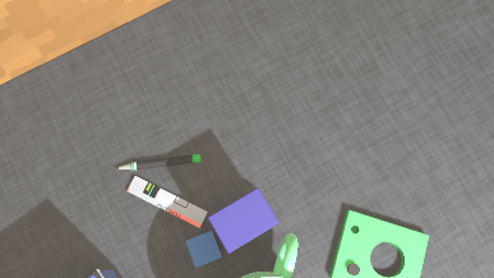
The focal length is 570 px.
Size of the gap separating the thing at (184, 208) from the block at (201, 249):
7 mm
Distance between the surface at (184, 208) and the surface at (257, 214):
99 mm
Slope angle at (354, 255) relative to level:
0°
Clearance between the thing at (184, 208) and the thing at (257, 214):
6 mm
